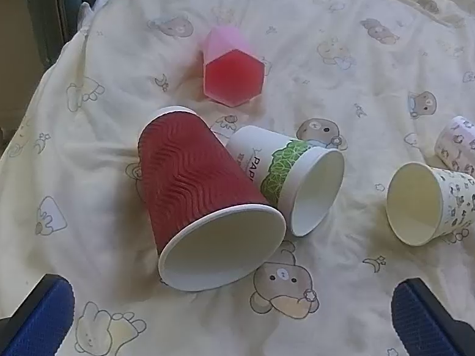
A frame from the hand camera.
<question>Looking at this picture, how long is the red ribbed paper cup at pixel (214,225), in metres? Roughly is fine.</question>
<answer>It measures roughly 0.12 metres.</answer>
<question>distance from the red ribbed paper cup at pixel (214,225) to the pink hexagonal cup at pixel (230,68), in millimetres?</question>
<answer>It comes to 205 millimetres.</answer>
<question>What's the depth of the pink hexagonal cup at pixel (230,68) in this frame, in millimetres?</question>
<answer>369 millimetres, roughly.</answer>
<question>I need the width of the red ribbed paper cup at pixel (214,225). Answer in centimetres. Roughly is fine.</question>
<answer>The red ribbed paper cup at pixel (214,225): about 7 centimetres.</answer>
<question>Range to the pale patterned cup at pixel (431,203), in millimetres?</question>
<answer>271 millimetres.</answer>
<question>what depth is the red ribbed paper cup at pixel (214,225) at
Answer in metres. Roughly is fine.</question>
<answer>0.21 metres or so.</answer>
